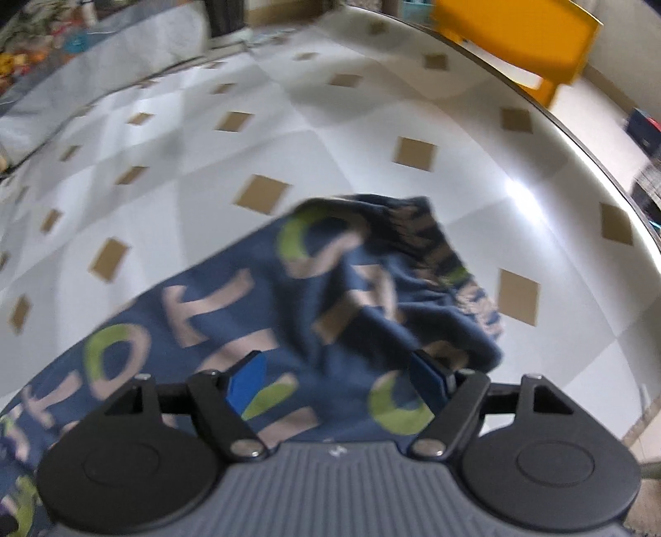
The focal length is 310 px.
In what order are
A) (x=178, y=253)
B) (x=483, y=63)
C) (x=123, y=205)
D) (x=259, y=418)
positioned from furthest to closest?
(x=483, y=63) → (x=123, y=205) → (x=178, y=253) → (x=259, y=418)

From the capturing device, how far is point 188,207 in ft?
0.91

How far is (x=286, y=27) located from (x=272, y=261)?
1658 mm

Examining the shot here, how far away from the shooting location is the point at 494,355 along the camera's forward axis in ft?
0.59

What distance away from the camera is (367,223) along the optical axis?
0.763ft

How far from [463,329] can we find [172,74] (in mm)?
804

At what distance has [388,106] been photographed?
0.35 meters

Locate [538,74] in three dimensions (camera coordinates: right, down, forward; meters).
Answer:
(0.323, -0.338, 0.327)

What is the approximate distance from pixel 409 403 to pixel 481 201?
210mm

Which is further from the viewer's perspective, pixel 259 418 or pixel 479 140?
pixel 479 140

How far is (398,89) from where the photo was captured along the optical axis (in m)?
0.37

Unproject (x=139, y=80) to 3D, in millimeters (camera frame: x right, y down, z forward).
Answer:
(-945, -973, 989)

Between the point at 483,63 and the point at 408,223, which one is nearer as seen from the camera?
the point at 408,223

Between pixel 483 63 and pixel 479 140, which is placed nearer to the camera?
pixel 479 140

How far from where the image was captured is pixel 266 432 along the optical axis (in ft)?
0.60

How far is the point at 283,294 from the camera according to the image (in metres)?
0.22

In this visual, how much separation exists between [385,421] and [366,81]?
436 millimetres

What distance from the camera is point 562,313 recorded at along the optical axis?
227 mm

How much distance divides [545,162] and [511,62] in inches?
9.34

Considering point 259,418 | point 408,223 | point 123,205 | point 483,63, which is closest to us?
point 259,418

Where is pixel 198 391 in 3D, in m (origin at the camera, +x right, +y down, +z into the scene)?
(-0.040, 0.030, 0.078)

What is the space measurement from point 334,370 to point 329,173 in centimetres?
19.7

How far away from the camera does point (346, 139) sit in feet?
1.07
